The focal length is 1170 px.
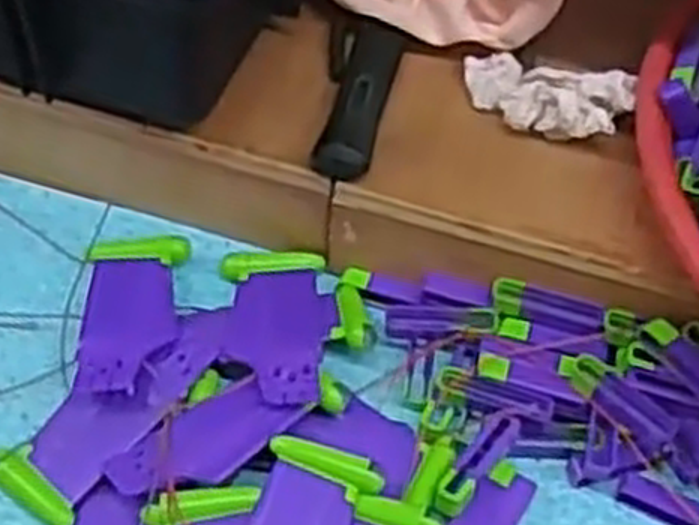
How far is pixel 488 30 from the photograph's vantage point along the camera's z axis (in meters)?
0.500

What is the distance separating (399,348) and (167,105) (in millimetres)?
137

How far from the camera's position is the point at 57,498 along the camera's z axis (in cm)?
43.7

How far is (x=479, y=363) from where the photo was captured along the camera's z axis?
1.547ft

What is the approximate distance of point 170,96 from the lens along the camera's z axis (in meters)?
0.462

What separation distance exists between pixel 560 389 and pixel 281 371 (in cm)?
11.1

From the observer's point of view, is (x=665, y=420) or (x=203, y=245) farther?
(x=203, y=245)

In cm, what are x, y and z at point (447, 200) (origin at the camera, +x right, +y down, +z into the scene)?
(4.0, -2.6, 47.8)

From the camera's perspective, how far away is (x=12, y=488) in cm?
43.8

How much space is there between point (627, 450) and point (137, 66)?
0.793ft

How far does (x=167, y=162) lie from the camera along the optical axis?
489 millimetres

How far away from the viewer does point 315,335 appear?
1.552 ft

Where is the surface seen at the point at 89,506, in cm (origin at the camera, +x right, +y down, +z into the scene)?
(-9.5, 8.9, 43.5)

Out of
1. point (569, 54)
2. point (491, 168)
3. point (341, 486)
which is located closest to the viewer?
point (341, 486)

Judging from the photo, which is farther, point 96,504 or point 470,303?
point 470,303

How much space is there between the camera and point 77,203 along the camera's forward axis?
53.4 cm

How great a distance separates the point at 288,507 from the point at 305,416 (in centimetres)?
4.4

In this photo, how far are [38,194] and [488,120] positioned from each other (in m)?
0.206

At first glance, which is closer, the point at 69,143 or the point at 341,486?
the point at 341,486

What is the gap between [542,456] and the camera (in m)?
0.462

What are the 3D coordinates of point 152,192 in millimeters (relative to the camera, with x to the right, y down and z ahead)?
(-84, -30, 503)

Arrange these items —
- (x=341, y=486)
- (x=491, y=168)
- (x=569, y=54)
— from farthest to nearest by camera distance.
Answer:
(x=569, y=54) → (x=491, y=168) → (x=341, y=486)

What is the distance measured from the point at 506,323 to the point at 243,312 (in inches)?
4.26
